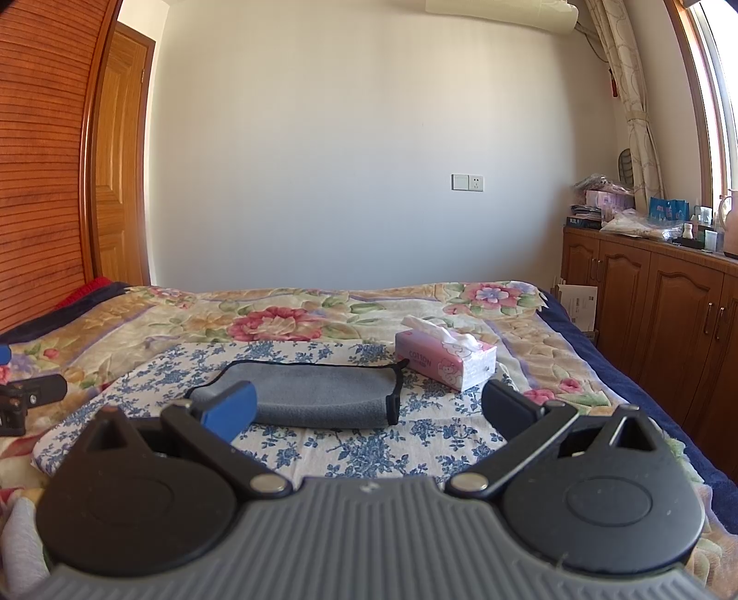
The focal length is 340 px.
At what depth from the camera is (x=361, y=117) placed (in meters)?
1.646

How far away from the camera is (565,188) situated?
5.475ft

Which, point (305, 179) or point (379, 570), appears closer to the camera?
point (379, 570)

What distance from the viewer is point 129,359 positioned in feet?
2.059

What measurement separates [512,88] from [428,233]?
100.9 cm

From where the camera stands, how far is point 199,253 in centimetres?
189.9

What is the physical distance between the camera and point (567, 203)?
1.691 meters

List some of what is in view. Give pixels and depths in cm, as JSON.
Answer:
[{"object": "wooden cabinet", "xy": [654, 314], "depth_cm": 95.4}]

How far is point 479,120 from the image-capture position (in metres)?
1.610

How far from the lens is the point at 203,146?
5.625ft

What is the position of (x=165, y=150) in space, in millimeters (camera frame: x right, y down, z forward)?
(-1298, -959, 1723)

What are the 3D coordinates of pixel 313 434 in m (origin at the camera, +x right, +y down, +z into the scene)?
(-0.072, 0.166, 0.404)

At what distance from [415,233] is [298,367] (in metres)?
1.371

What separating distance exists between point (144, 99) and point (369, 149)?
1.547m

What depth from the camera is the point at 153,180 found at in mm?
1780

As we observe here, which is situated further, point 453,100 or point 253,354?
point 453,100

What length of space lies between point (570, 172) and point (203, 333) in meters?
1.986

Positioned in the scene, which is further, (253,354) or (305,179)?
(305,179)
